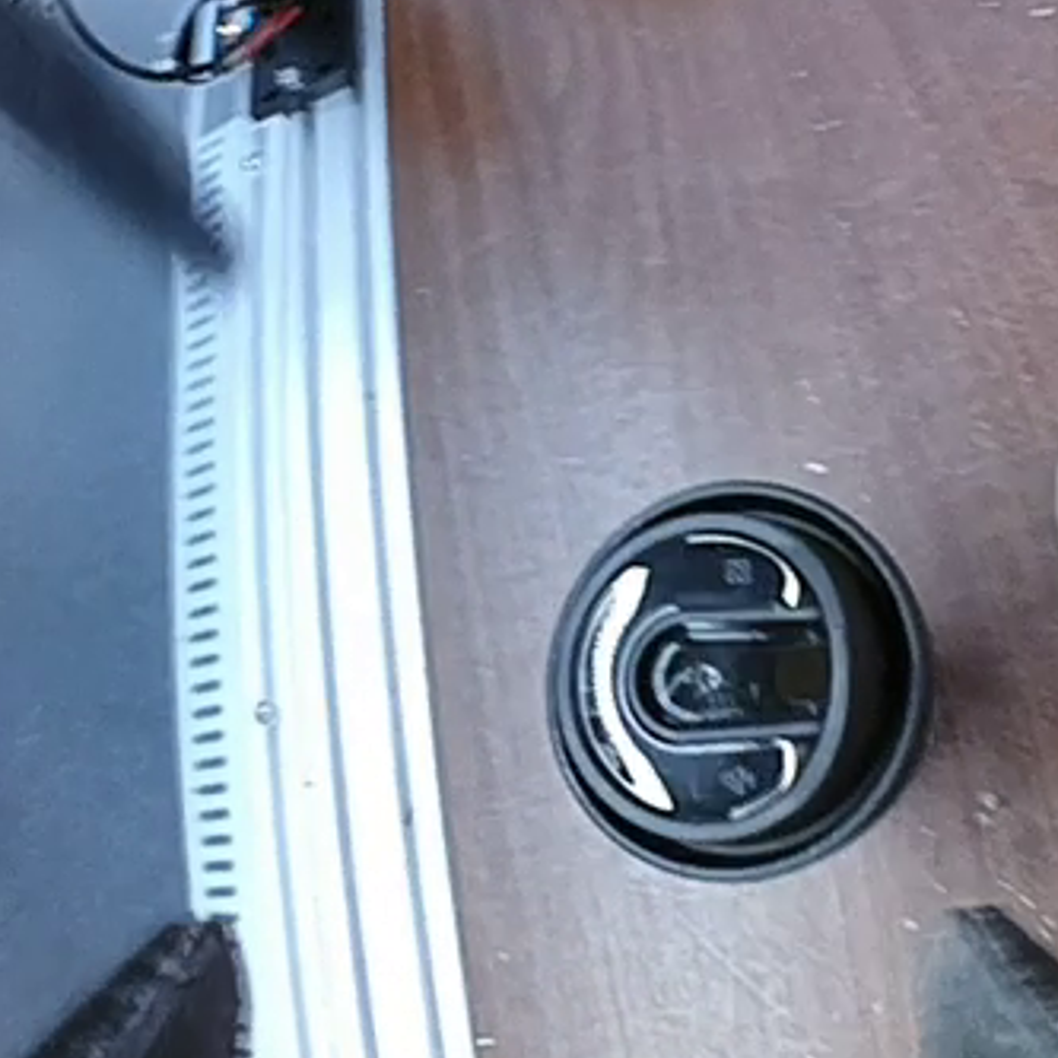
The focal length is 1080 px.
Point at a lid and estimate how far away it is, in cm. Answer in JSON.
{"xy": [738, 681], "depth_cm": 21.4}
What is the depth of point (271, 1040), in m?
0.361
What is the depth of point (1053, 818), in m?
0.279
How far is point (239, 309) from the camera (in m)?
0.493
